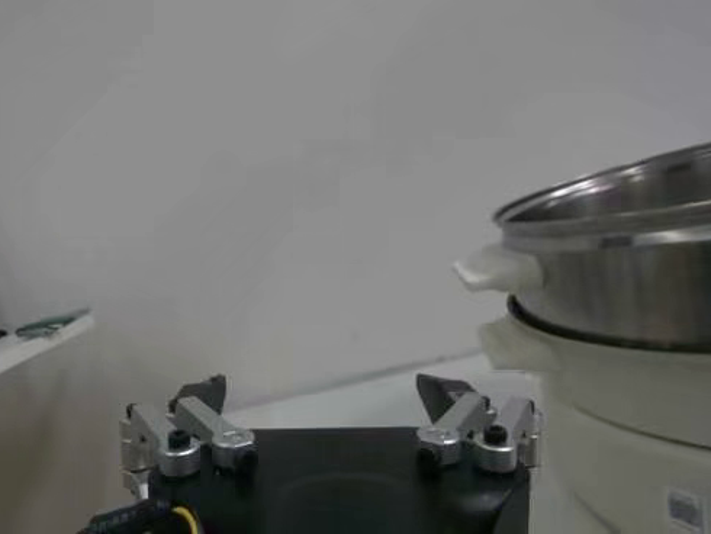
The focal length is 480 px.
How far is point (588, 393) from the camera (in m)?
0.289
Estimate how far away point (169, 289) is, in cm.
74.2
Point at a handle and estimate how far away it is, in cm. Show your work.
Pixel: (501, 269)
Edges: (453, 268), (540, 268)
Size in pixels = 540 - 453 = 87 px
Physical size ≈ 6.0 cm
Depth = focal length × physical size / size in pixels = 480 × 6.0 / 87 = 33.1 cm
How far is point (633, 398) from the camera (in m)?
0.262
